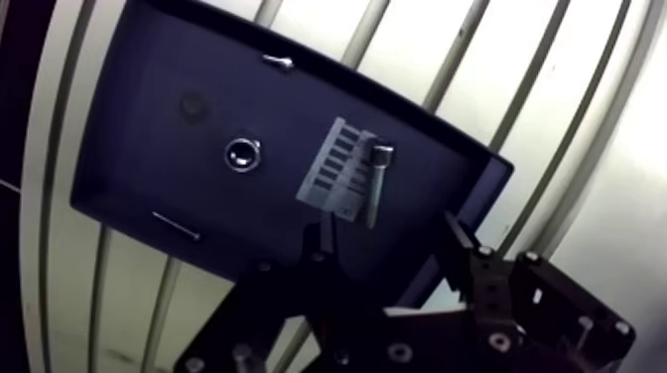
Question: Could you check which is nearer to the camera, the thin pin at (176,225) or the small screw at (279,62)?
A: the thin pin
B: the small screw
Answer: B

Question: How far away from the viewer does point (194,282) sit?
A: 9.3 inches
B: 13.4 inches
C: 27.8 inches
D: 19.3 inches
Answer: A

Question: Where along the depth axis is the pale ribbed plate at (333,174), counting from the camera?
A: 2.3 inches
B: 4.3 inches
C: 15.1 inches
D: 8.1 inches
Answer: D

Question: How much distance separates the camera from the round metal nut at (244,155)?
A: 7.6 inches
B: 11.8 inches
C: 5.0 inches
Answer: A

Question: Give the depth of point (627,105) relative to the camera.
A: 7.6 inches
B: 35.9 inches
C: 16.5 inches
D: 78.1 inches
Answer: A

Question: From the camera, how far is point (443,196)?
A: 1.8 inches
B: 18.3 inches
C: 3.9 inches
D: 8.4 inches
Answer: D

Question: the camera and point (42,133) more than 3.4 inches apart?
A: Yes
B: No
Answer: A

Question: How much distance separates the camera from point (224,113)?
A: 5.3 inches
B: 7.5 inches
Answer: B

